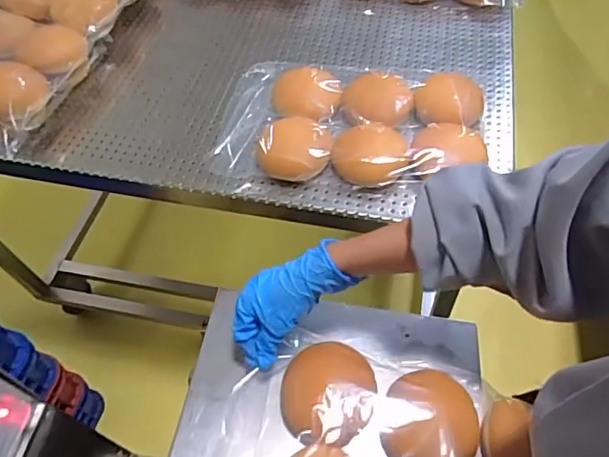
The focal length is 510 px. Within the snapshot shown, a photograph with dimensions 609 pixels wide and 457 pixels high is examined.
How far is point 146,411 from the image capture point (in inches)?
58.81

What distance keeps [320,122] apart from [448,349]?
12.65 inches

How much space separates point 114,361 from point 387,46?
3.803ft

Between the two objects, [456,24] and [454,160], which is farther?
[456,24]

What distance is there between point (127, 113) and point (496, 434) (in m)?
0.624

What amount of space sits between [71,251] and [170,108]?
792 millimetres

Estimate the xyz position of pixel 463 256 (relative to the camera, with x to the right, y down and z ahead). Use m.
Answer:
(0.135, 0.022, 0.427)

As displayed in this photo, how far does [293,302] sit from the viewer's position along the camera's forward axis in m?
0.512

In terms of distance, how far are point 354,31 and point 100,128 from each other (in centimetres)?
42.2

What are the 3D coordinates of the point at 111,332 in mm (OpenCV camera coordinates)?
(-530, 279, 1498)

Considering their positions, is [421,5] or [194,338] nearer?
[421,5]

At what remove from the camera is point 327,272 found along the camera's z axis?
492 millimetres

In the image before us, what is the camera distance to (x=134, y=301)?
135.4cm

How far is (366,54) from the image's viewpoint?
0.782 m

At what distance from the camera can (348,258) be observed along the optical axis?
48.3cm

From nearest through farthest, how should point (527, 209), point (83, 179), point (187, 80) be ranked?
point (527, 209)
point (83, 179)
point (187, 80)

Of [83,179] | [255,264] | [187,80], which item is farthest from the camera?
[255,264]

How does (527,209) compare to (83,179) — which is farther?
(83,179)

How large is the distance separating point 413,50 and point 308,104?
0.227 meters

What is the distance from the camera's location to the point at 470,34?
77.8 cm

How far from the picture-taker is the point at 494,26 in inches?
30.67

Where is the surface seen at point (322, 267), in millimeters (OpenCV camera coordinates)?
(18, 35, 492)

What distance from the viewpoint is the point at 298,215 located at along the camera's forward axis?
64.7cm
